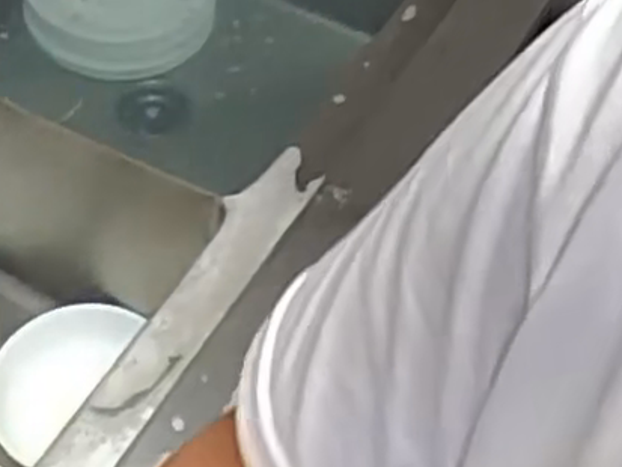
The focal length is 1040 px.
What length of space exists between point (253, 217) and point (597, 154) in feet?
1.988

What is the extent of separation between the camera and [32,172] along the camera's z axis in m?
1.009

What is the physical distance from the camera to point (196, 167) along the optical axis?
127.3cm

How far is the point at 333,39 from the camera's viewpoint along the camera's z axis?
120.2cm

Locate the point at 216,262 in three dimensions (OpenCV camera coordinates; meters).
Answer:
(-0.075, 0.023, 0.823)

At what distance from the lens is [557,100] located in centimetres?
28.0

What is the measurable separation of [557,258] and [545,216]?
1.0 cm

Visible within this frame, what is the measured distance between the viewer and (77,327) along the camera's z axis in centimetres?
103.8

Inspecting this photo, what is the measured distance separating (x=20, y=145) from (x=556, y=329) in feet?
2.604

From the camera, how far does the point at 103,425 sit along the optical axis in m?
0.709

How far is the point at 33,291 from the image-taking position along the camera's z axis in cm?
119.1

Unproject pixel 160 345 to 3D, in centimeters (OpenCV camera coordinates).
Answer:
(-11.0, 8.2, 76.4)

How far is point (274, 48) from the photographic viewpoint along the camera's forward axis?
1.161 metres

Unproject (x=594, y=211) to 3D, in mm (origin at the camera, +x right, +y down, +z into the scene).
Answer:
(64, -6, 260)

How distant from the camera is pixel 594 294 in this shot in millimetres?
261
